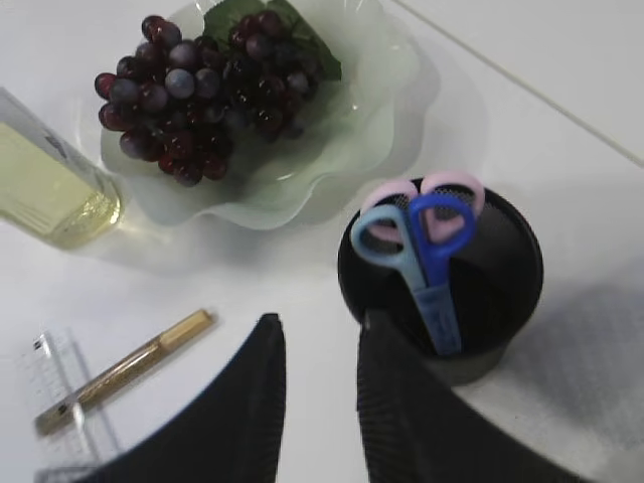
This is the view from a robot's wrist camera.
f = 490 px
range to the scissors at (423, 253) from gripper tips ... 4.3 inches
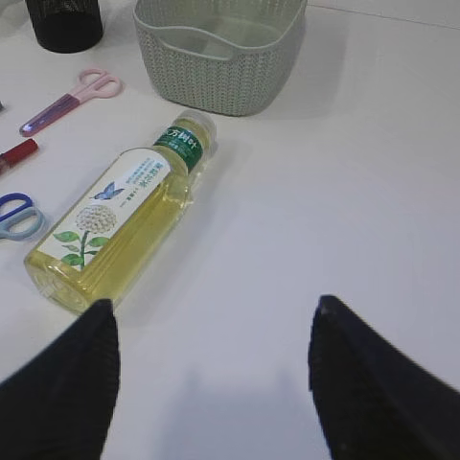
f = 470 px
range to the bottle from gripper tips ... 9.0 inches
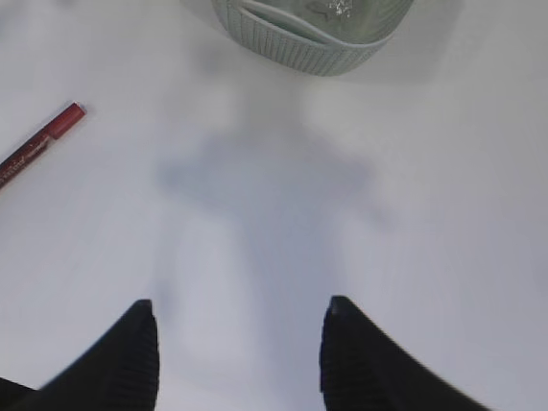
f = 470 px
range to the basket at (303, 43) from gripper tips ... 10.4 inches
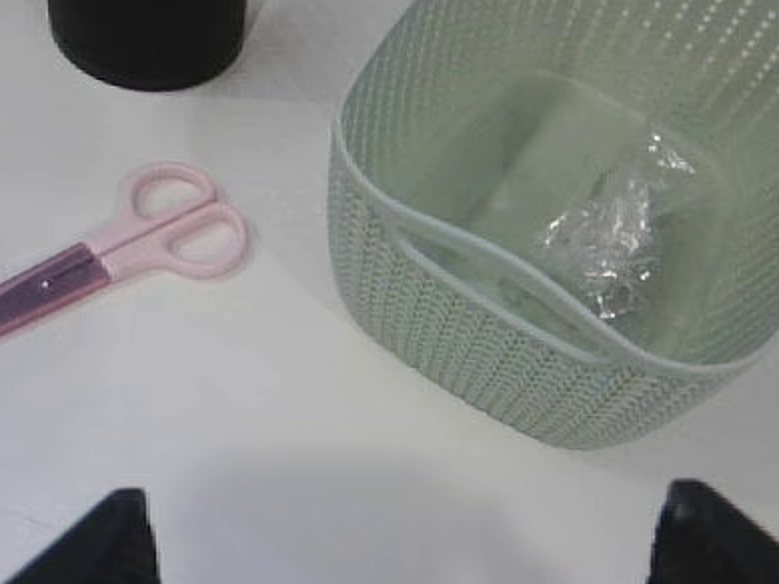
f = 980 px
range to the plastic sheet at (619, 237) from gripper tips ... 9.9 inches
